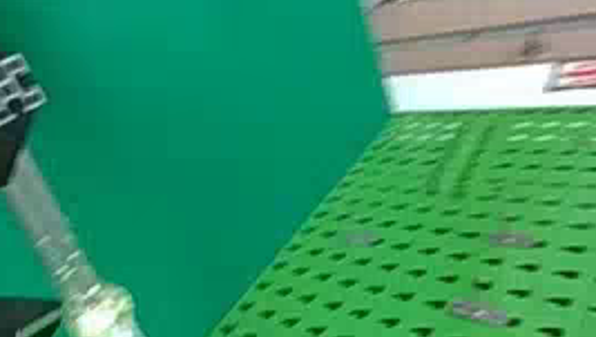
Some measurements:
Between the spot at 224,213 and the spot at 338,110, the one closer to the camera is the spot at 224,213.
The spot at 512,65 sits deeper in the scene than the spot at 505,121, by 538 millimetres.
The spot at 373,12 lies at roughly 2496 millimetres from the camera.
Of the spot at 380,291 and the spot at 532,14, nearest the camera position is the spot at 380,291.
